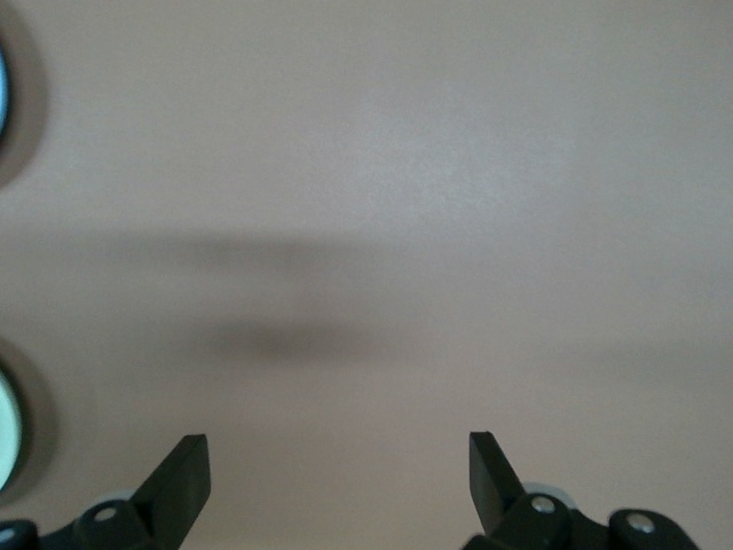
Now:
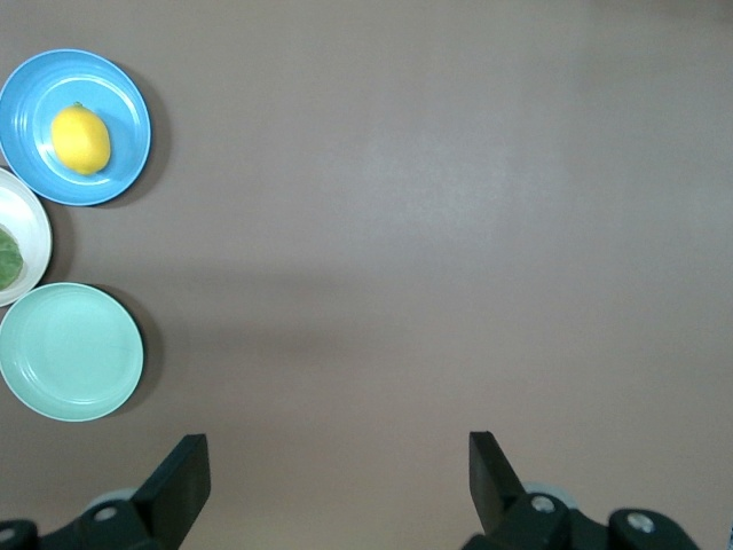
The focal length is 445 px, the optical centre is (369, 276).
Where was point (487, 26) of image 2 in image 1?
out of view
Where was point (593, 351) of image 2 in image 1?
[697, 409]
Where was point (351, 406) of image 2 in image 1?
[338, 491]
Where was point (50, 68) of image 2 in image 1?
out of view
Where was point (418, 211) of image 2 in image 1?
[438, 203]
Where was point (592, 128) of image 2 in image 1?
[715, 68]
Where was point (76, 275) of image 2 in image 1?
out of view
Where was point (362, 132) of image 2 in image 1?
[350, 77]
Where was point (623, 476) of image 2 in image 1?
out of view
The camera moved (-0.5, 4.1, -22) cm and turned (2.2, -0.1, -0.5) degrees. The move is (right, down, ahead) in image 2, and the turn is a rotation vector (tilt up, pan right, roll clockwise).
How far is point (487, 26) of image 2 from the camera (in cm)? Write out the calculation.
In image 1: out of view, so can't triangulate
Depth by eye ~ 59.3 cm
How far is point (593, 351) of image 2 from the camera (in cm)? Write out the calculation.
In image 1: (697, 409)
Lens distortion: small
Without the rotation = (697, 409) rotated by (-2.2, 0.1, 0.5) degrees = (701, 431)
Parallax in x = 701 - 593 = 108 px
Pixels from centre = 701 - 369 = 332 px
Depth = (focal length * move right - pixels from centre * move ahead) / parallax = (445 * (-0.5) - 332 * (-22)) / 108 = (-222.5 - (-7304)) / 108 = 7081.5 / 108 = 65.6 cm
